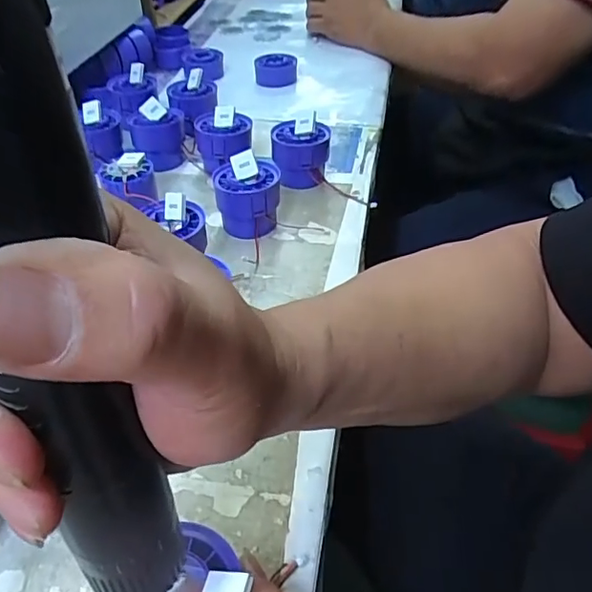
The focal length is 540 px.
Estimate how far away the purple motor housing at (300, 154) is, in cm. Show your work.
Endpoints: (293, 120), (293, 189)
Physical size ≈ 6.5 cm
Size in the image = 189 - 120 = 69 px
Distance = focal length · physical size / size in the image = 540 · 6.5 / 69 = 50.9 cm
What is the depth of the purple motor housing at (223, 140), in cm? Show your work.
Endpoints: (217, 107), (217, 169)
Physical size ≈ 6.2 cm
Size in the image = 169 - 107 = 62 px
Distance = focal length · physical size / size in the image = 540 · 6.2 / 62 = 54.0 cm
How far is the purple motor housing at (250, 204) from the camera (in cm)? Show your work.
Endpoints: (258, 159), (257, 237)
Physical size ≈ 6.6 cm
Size in the image = √((258 - 257)² + (237 - 159)²) = 78 px
Distance = focal length · physical size / size in the image = 540 · 6.6 / 78 = 45.7 cm
